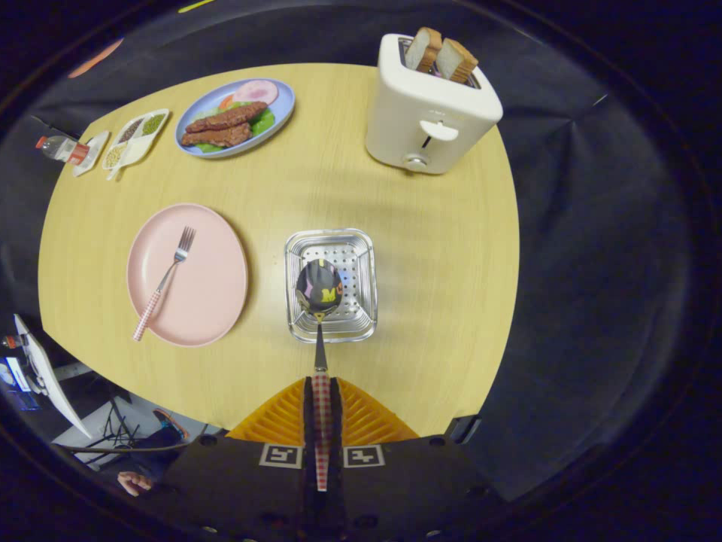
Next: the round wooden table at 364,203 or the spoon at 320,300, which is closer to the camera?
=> the spoon
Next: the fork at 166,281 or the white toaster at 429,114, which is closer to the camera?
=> the white toaster
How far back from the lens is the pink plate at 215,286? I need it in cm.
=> 26.8 cm
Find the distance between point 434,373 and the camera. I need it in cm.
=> 29.9 cm
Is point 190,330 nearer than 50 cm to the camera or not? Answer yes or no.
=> yes
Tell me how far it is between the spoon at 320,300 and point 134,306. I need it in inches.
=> 11.4 in
